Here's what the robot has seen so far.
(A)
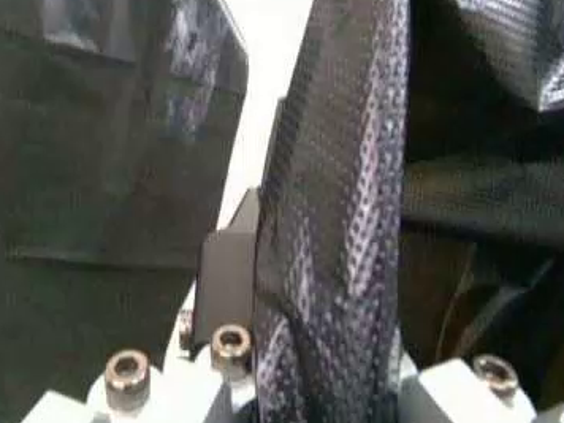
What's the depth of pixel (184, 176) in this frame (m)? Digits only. 0.438
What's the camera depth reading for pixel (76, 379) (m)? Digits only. 0.408
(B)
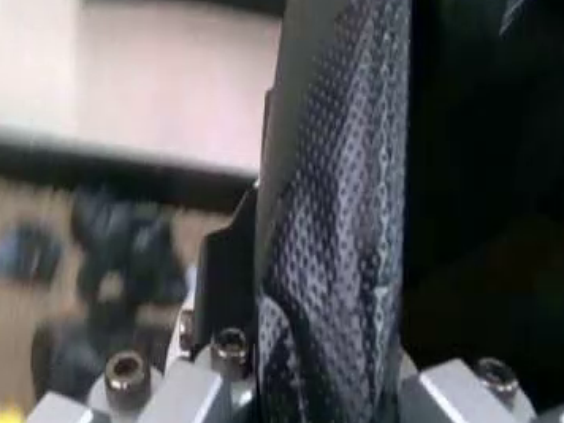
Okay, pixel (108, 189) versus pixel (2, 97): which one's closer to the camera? pixel (2, 97)
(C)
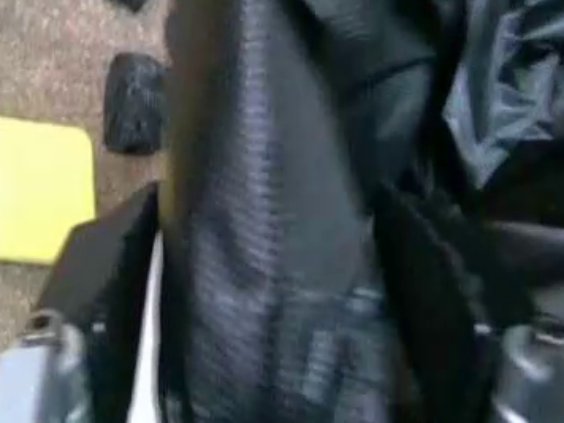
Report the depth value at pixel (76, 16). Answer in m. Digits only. 0.373
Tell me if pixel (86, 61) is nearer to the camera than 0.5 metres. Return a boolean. True
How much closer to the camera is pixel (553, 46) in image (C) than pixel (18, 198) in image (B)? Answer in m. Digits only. 0.287
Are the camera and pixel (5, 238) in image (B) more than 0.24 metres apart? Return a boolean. True
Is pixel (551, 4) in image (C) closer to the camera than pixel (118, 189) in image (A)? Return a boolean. True
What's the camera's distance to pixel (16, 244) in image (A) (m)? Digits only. 0.343
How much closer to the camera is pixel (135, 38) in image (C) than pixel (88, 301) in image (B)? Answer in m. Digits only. 0.066
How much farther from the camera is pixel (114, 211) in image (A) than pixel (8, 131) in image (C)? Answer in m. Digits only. 0.097
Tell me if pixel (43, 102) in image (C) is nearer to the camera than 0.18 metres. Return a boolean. False
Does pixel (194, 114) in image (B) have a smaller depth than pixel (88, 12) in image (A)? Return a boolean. False
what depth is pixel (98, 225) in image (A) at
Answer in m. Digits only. 0.390
